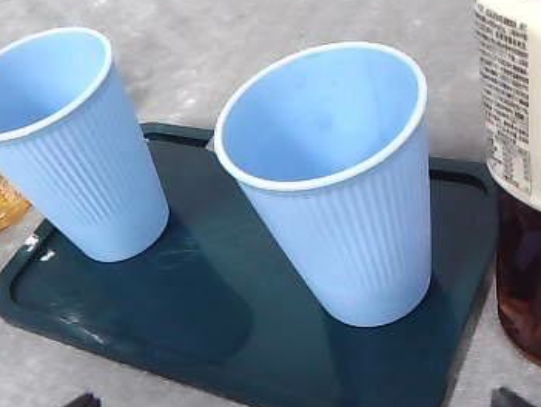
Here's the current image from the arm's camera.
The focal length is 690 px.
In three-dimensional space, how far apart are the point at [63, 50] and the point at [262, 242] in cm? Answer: roughly 14.2 cm
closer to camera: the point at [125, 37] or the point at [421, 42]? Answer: The point at [421, 42] is closest.
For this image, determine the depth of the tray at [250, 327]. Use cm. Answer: 33.5 cm or so.
